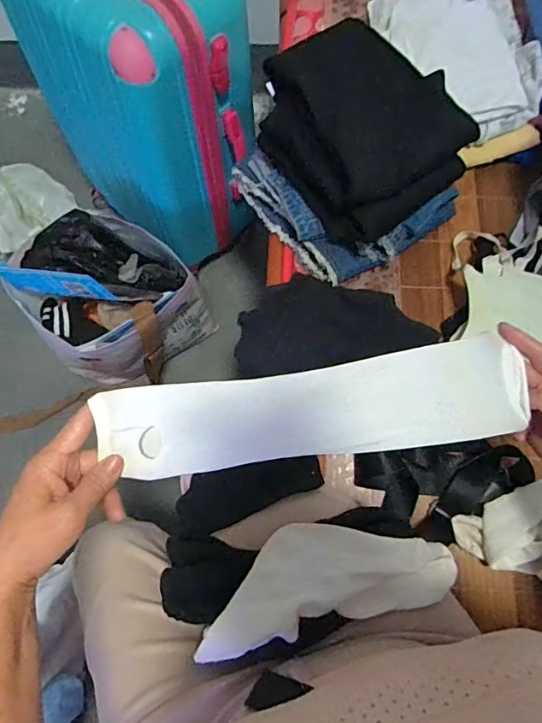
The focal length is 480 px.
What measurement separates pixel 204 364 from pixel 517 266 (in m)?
0.732

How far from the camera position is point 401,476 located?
0.600 metres

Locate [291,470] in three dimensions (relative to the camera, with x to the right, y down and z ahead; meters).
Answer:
(0.024, 0.129, 0.564)

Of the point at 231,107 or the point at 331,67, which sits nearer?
the point at 331,67

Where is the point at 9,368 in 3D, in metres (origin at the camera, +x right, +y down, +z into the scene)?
(-0.653, 0.018, 1.194)

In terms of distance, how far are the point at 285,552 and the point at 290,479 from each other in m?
0.119

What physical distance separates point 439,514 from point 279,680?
29.2 centimetres

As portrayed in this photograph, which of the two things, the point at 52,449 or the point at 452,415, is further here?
the point at 452,415

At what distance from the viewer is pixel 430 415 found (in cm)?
41.9

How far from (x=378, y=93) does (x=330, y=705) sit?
1.997ft

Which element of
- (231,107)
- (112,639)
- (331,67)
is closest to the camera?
(112,639)

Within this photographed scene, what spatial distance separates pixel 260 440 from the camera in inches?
15.69

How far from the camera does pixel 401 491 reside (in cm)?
60.4

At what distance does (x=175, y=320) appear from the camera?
3.213ft

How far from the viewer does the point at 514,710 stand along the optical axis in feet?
0.823

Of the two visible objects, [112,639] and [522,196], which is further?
[522,196]

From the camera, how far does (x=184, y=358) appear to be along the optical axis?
1.141m

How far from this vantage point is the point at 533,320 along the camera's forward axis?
2.044 feet

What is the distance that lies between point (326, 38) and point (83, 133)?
1.920ft

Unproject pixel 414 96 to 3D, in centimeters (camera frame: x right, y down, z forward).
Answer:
(17.2, -31.8, 57.2)

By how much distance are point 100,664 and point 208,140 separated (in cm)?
79.5

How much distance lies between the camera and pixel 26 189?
4.099 feet

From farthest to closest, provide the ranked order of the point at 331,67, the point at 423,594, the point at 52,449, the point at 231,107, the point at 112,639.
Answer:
the point at 231,107, the point at 331,67, the point at 112,639, the point at 423,594, the point at 52,449
